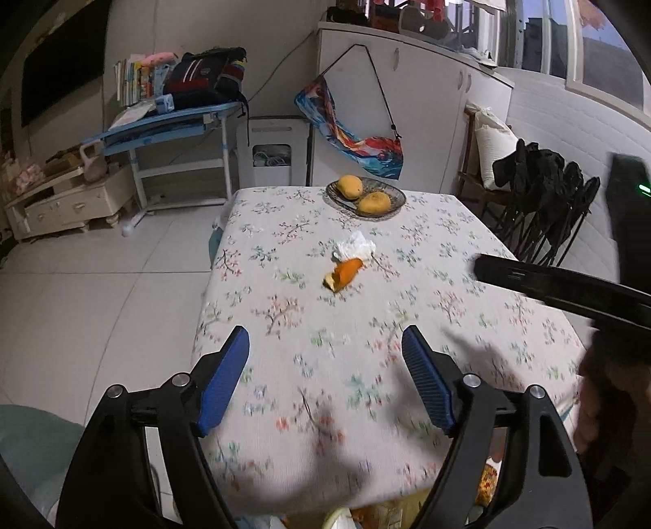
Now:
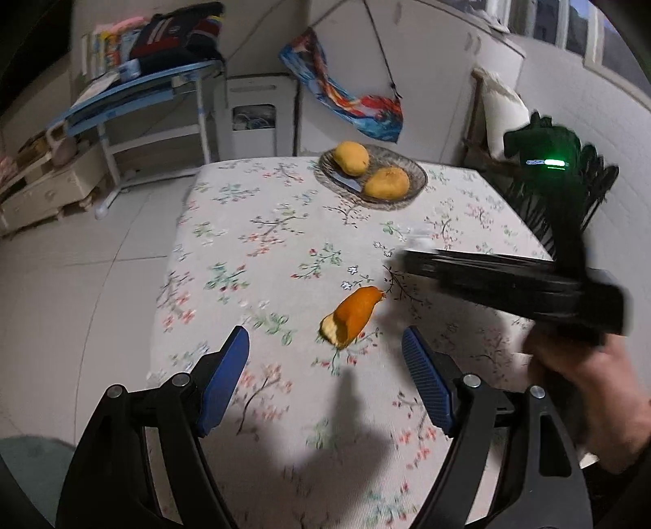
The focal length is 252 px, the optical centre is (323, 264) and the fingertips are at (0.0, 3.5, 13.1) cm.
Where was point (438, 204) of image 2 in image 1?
[414, 217]
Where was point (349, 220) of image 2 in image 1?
[346, 226]
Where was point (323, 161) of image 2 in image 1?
[329, 189]
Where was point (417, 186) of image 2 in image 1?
[397, 205]
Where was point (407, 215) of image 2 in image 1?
[388, 224]
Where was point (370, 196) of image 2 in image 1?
[361, 211]
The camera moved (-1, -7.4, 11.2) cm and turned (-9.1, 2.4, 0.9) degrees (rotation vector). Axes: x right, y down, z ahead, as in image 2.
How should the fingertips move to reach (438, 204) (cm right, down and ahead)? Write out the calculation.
In image 1: (414, 217)
Lens distortion: too large to triangulate
Depth ≈ 31.2 cm
Right of the camera ≈ 15.8 cm
Down from the camera ≈ -8.3 cm
From the fingertips = (right, down, depth) - fingertips = (15.8, -8.3, 31.2) - (0.0, 3.5, 13.1) = (15.8, -11.8, 18.1) cm
Would closing now pinch that exact spot? no
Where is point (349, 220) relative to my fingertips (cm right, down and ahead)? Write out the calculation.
In image 1: (346, 226)
Lens distortion: small
Corrected for the turn = (346, 226) rotated by (9.1, -2.4, -0.9) degrees = (335, 184)
Disparity in y = 184 - 220 = -36 px
Pixels from centre = 184 - 264 = -80 px
Depth = (focal length * move down - pixels from centre * move ahead) / disparity = (252 * (-7.4) - (-80) * 11.2) / (-36) = (-1864.8 - (-896)) / (-36) = -968.8 / (-36) = 26.9 cm
Right of the camera = (x - centre x) * depth / focal length = (349 - 323) * 26.9 / 252 = 2.8 cm
Down from the camera = (y - centre y) * depth / focal length = (220 - 264) * 26.9 / 252 = -4.7 cm
From the fingertips = (right, down, depth) - fingertips = (2.8, -4.7, 26.9) - (0.0, 3.5, 13.1) = (2.8, -8.2, 13.8) cm
Would closing now pinch that exact spot? no
